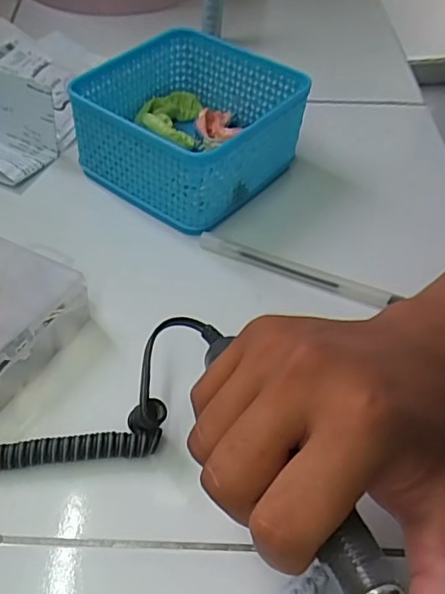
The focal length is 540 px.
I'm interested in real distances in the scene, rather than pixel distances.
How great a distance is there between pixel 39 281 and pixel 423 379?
0.214 metres

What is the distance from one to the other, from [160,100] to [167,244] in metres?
0.140

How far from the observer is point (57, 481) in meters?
0.259

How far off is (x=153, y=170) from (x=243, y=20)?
1.723 ft

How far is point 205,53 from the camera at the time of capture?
1.516 ft

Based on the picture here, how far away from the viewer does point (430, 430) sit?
0.177m

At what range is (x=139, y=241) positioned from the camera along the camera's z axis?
387 millimetres

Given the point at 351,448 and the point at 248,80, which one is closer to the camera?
the point at 351,448

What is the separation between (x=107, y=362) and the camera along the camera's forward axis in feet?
1.038

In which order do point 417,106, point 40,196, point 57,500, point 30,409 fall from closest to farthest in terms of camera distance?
point 57,500 → point 30,409 → point 40,196 → point 417,106

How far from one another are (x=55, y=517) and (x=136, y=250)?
0.639ft

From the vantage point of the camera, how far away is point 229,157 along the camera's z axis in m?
0.368

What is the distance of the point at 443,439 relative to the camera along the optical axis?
179 mm

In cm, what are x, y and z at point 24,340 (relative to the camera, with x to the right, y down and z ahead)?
(-10.6, 2.3, 28.0)

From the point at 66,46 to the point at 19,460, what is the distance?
41.4cm

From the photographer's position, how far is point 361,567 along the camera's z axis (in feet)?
0.491

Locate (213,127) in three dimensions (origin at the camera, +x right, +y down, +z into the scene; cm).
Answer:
(-0.9, -12.6, 44.1)

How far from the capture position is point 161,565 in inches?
9.35

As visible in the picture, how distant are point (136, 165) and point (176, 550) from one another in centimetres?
25.5

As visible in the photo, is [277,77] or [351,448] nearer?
[351,448]

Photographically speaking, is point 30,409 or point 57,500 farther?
point 30,409

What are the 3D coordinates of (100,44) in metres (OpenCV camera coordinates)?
(-0.139, -0.275, 0.645)

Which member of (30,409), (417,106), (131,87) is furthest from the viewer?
(417,106)
